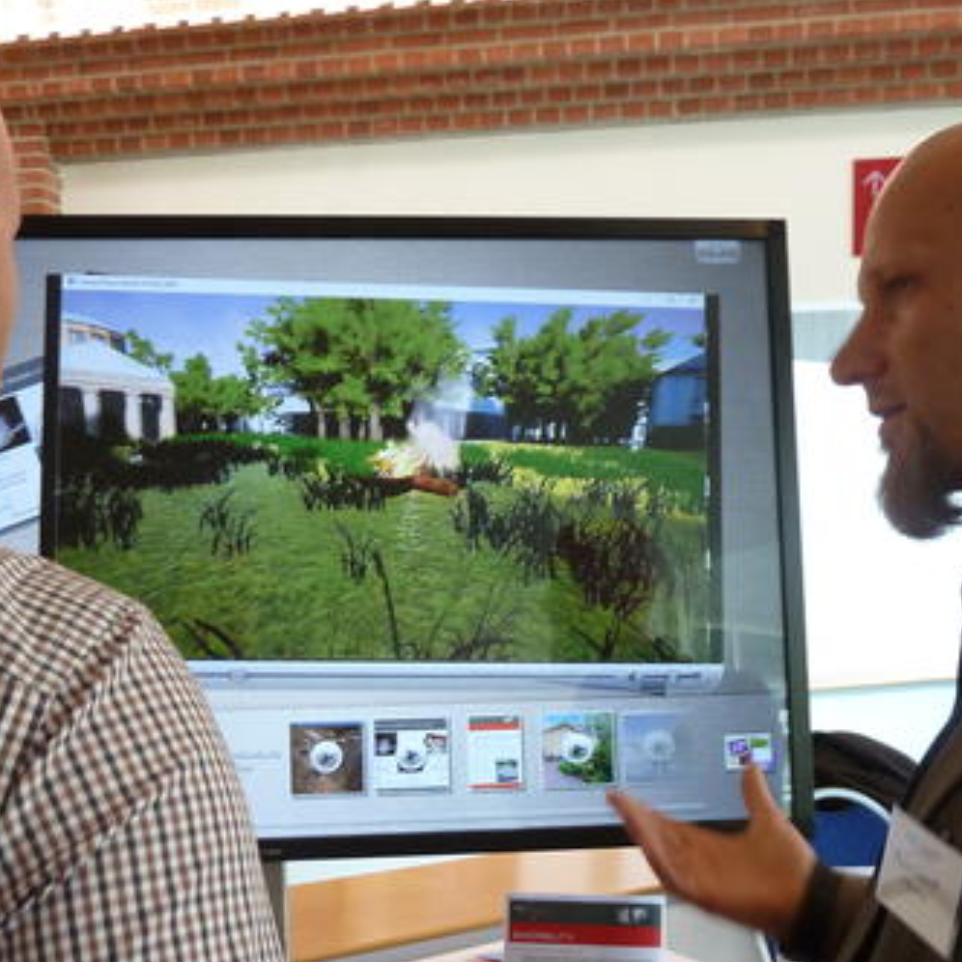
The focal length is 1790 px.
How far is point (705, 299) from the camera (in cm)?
160.2
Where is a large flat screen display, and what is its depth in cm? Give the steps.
Location: (430, 508)
Endpoints: (7, 363), (801, 641)
Apparent size = sqrt((801 - 7)**2 + (641 - 363)**2) = 841 px
Real size ~ 75.2 cm
Depth = focal length * real size / apparent size = 1790 * 75.2 / 841 = 160.1 cm
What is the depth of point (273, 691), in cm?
158.2
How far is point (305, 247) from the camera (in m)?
1.59
